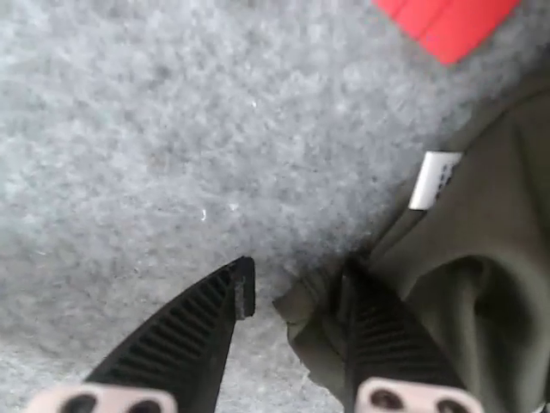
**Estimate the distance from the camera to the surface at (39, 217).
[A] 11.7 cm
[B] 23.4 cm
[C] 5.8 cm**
A

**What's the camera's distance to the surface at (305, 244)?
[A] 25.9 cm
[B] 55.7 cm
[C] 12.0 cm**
C

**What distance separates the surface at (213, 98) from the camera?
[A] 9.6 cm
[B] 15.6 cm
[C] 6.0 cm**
A

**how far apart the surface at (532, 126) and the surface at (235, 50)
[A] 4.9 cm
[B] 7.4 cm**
B

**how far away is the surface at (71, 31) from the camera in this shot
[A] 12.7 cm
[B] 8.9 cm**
B

